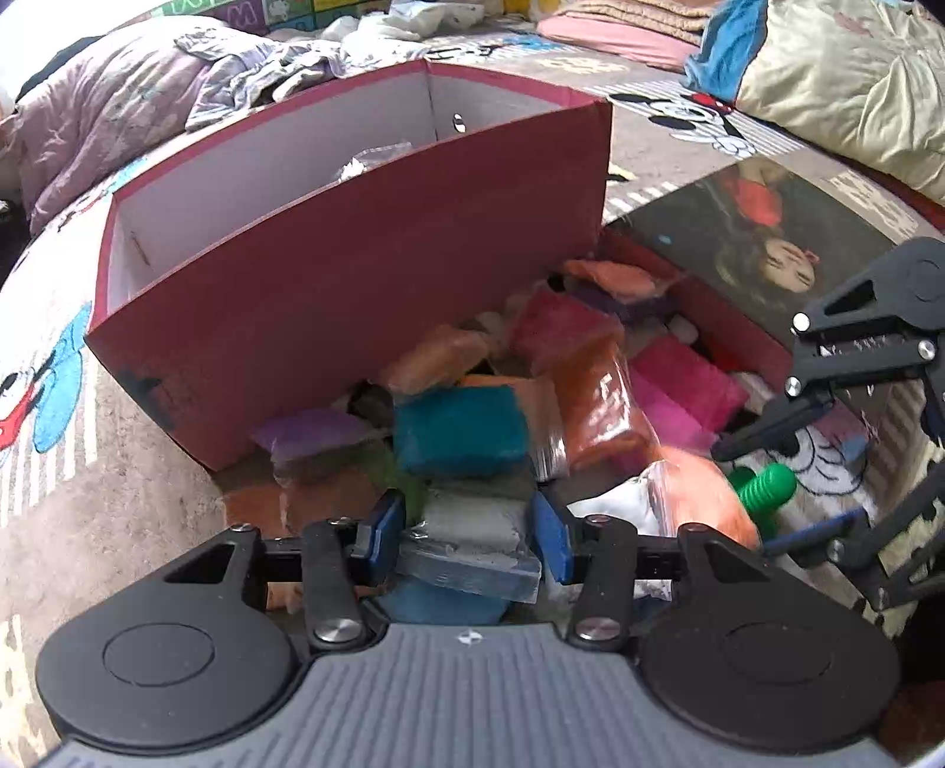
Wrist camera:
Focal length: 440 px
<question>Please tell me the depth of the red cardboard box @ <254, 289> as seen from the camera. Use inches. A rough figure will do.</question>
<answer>About 6 inches.</answer>
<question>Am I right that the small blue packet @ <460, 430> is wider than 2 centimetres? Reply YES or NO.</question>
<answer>YES.</answer>
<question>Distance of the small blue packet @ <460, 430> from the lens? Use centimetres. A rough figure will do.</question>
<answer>About 17 centimetres.</answer>
